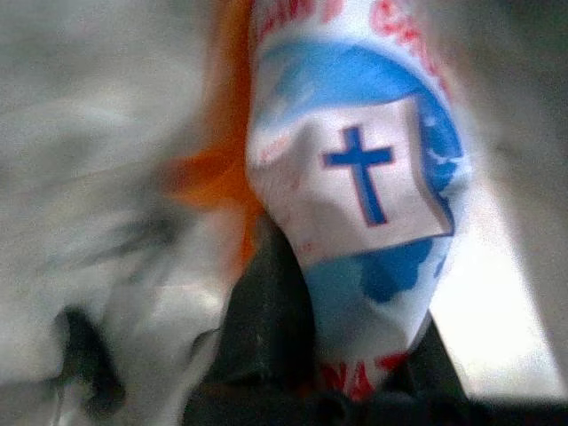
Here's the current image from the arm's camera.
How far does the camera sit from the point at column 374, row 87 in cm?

approx. 6.8cm

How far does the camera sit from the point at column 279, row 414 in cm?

approx. 8.1cm

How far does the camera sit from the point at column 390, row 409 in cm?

approx. 7.9cm

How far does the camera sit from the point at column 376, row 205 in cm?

approx. 6.3cm

